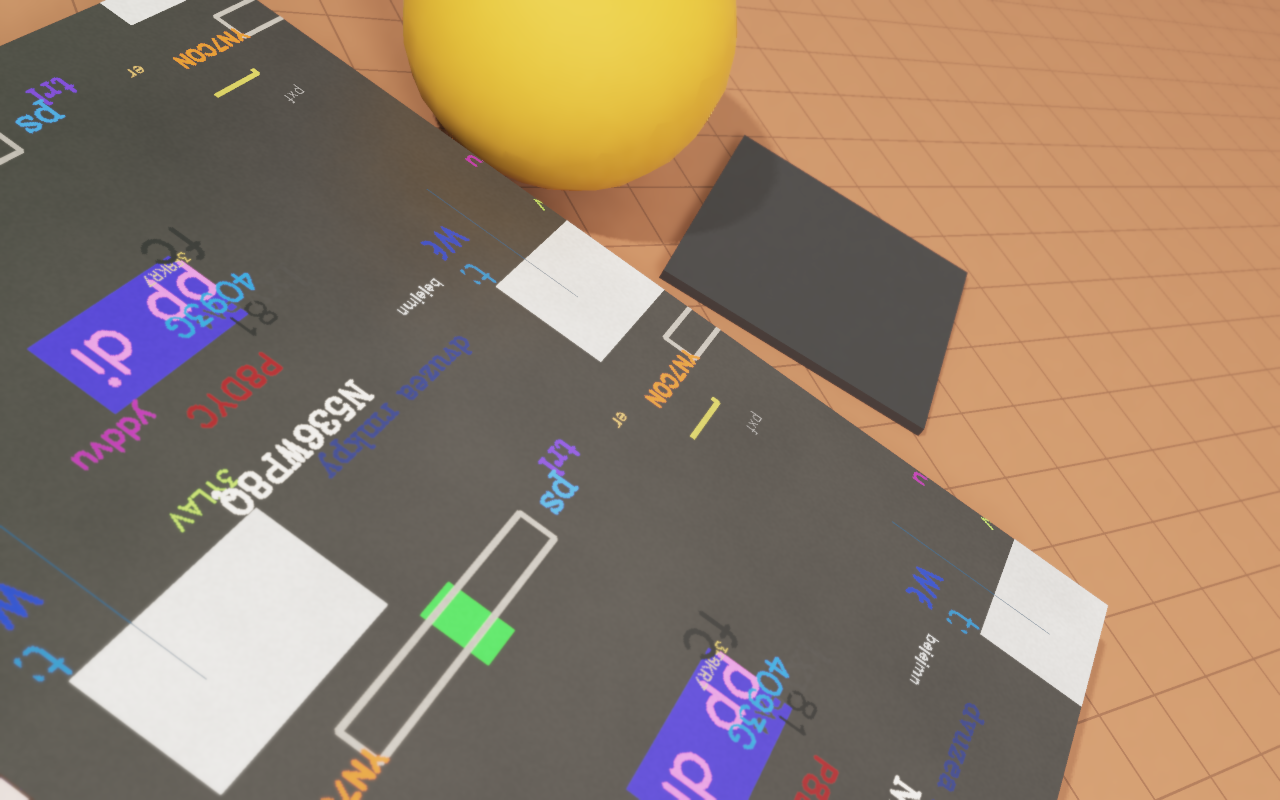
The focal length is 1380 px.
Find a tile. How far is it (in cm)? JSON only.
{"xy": [822, 282], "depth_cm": 30.1}
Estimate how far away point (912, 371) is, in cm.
29.4
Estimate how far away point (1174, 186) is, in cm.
41.6
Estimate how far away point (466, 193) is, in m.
0.246
